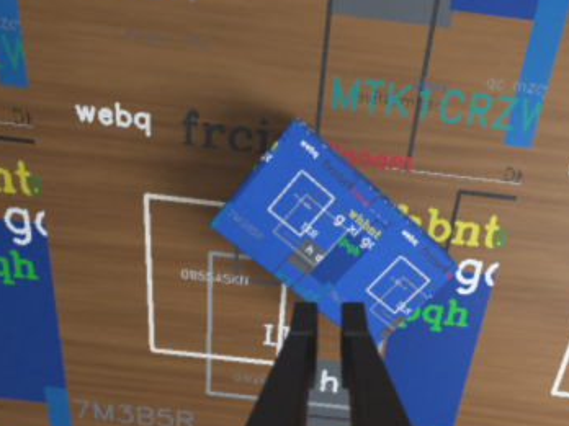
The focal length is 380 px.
[request] What would it take, sideways and vertically, for the arm to point at the box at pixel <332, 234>? (Unit: cm) Answer in a sentence.
[reply] Pointing the fingers straight at the box calls for a shift of 0.1 cm right and 0.6 cm up.
[request] What's the distance from the claw tips to pixel <453, 154>? (Unit: cm) Answer in a sentence.
[reply] The gap from the gripper tips to pixel <453, 154> is around 11.5 cm.
[request] If the hand keeps moving straight where it points, how far until the fingertips are level with the box? (Unit: cm) Answer in a sentence.
[reply] The remaining forward travel before the fingers are even with the box is 6.4 cm.
